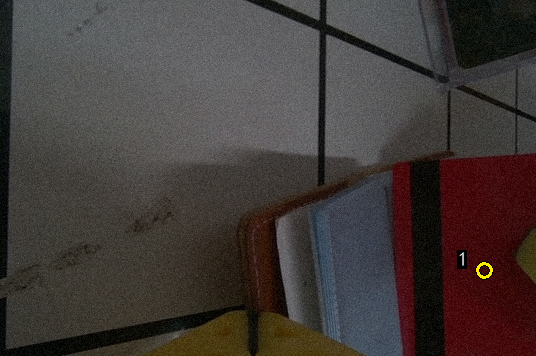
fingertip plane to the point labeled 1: 43 mm
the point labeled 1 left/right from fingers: right by 87 mm
